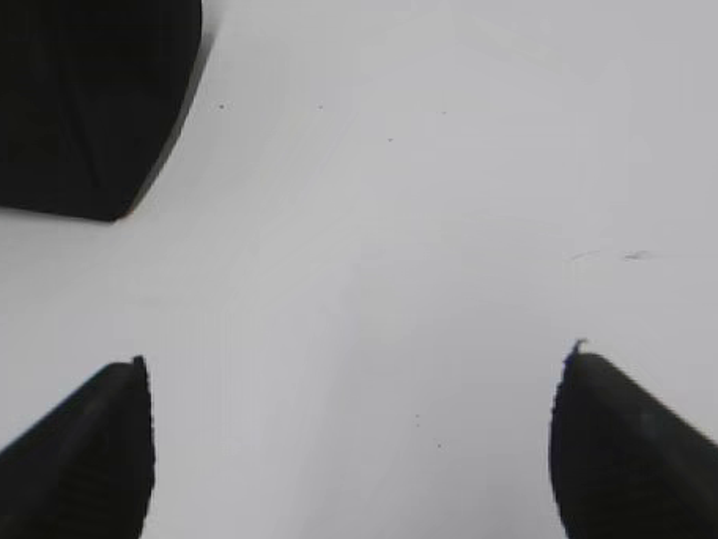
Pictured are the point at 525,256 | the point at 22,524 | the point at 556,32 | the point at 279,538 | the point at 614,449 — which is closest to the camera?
the point at 22,524

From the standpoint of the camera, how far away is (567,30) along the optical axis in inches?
17.40

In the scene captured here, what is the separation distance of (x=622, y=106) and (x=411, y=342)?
181 millimetres

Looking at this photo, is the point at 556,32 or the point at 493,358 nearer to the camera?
the point at 493,358

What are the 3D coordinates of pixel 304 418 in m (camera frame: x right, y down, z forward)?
(-0.023, 0.062, 0.323)

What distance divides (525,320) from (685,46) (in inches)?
8.00

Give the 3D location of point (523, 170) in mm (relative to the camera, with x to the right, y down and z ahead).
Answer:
(83, -50, 389)

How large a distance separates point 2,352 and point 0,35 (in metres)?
0.137

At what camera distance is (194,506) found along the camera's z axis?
306mm

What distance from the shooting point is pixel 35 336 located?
347mm

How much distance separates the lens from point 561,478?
0.118m

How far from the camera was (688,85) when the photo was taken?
16.43 inches

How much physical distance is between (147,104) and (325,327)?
5.56 inches

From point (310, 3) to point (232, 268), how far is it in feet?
0.612

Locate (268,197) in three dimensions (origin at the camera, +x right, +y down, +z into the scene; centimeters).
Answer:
(-4.5, -3.6, 38.4)

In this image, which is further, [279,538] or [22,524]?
[279,538]

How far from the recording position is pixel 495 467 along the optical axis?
0.310 meters

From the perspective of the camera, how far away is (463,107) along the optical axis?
41.2 centimetres

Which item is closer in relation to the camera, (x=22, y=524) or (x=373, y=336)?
(x=22, y=524)

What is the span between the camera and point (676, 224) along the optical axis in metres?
0.370

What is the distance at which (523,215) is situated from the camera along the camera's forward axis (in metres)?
0.374

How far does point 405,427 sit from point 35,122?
0.200 metres

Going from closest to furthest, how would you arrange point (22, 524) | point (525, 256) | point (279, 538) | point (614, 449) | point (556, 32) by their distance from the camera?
point (22, 524), point (614, 449), point (279, 538), point (525, 256), point (556, 32)
